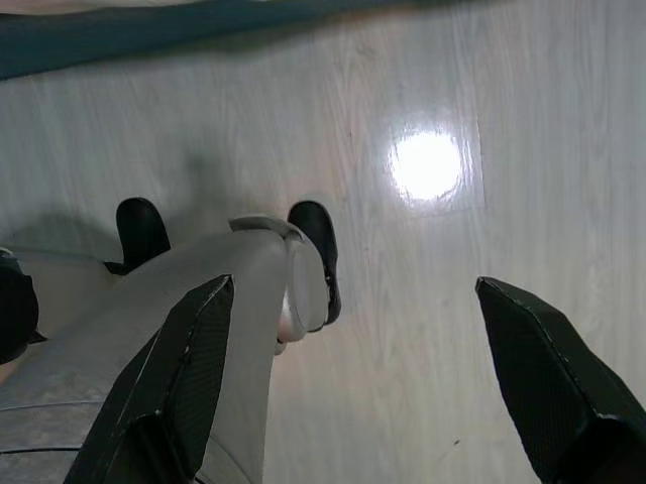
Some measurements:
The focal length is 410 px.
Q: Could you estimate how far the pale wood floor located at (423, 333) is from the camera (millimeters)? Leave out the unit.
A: 663
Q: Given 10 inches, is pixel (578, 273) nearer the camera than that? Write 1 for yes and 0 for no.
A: 0
